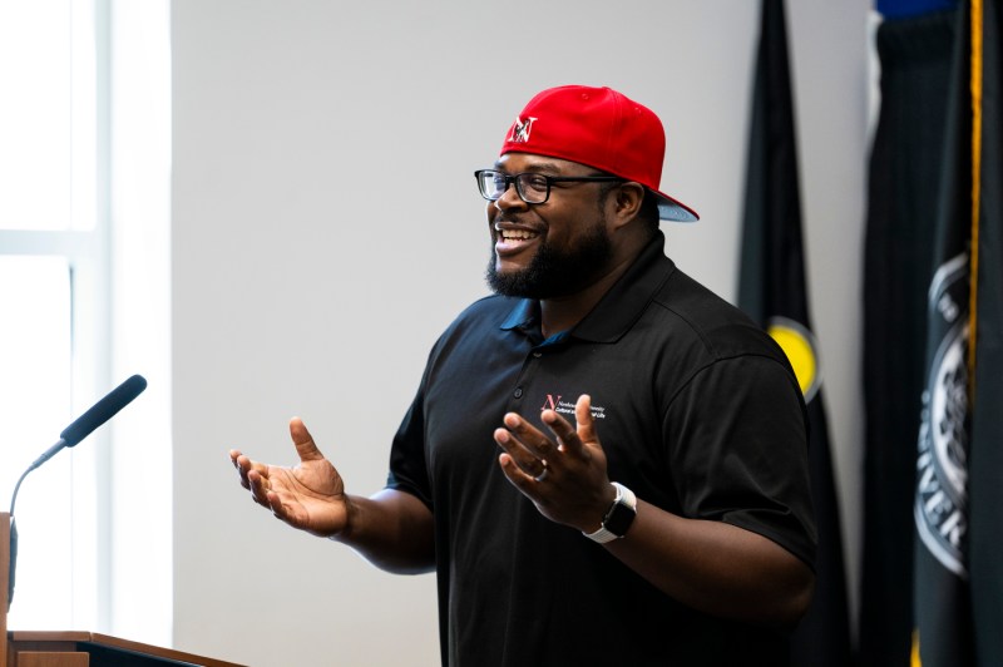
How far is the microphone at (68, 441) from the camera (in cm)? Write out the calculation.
Edges: (147, 380), (7, 602)
Real span across the view ≈ 36.4 cm
Span in pixels = √((147 - 7)² + (602 - 380)²) = 262 px
Focal length ≈ 2520 px
Distance = focal length × real span / span in pixels = 2520 × 36.4 / 262 = 350.1 cm
